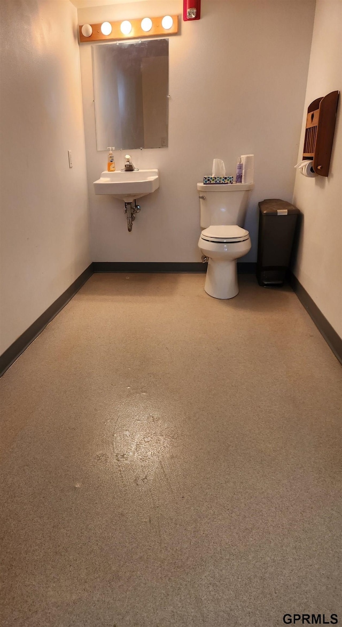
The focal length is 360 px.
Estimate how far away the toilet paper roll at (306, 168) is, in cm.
242.2
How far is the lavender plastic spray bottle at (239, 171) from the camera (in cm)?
292.2
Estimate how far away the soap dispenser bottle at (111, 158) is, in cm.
307.2
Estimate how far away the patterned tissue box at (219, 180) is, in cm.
289.1
